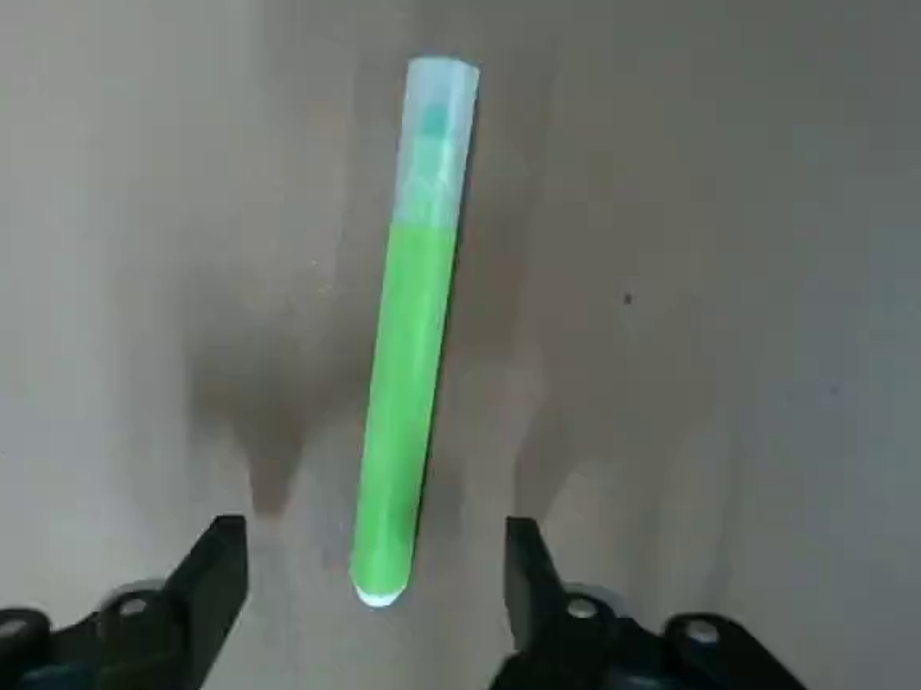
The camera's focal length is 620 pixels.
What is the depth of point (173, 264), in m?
0.150
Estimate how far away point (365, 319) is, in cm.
15.1
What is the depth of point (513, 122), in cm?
13.8
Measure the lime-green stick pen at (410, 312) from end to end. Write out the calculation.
Actual size ≈ 13.2 cm
Edges: (370, 605), (445, 58)
Size in pixels = √((445 - 370)² + (605 - 58)²) = 552 px
